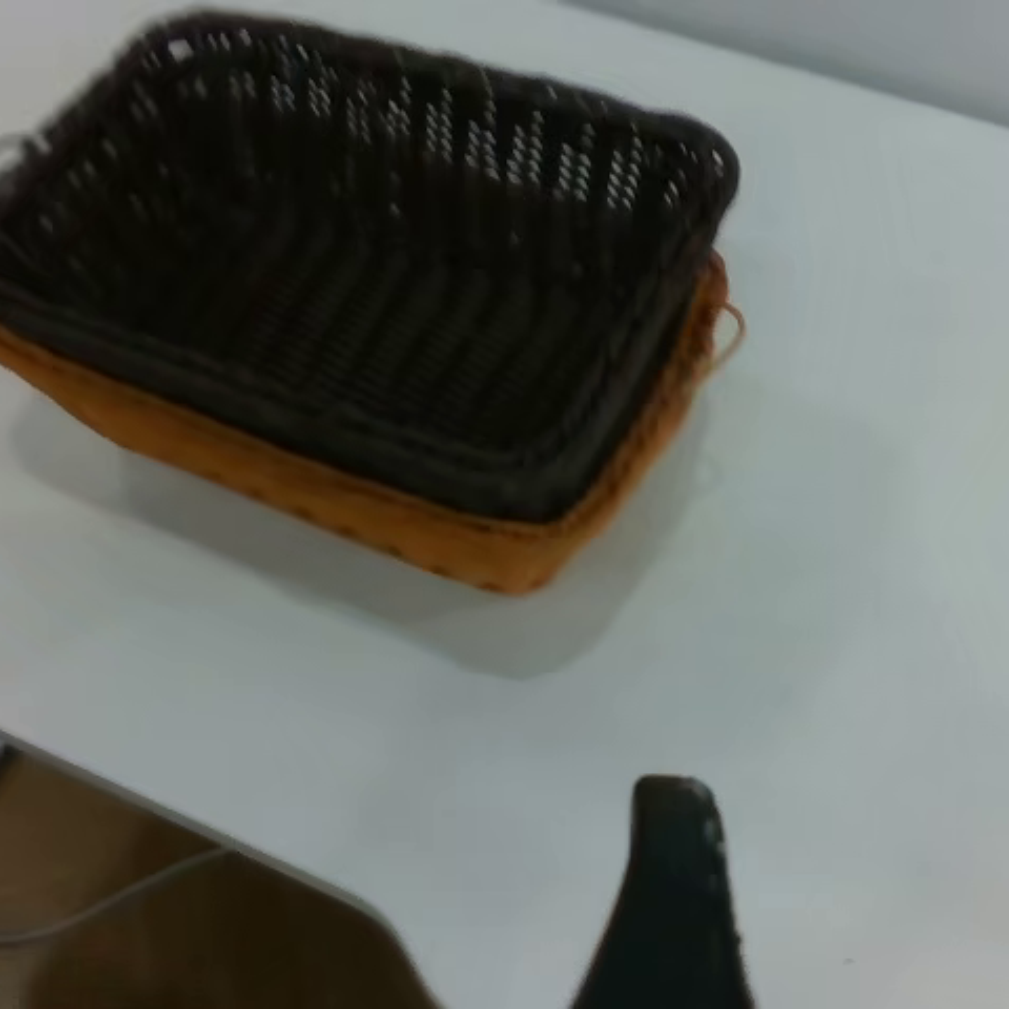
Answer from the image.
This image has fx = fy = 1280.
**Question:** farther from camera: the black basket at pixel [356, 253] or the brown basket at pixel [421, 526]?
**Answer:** The black basket

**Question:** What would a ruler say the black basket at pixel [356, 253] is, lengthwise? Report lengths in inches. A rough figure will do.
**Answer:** 12 in

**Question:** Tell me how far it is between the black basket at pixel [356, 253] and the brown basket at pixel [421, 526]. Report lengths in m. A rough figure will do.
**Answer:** 0.20 m

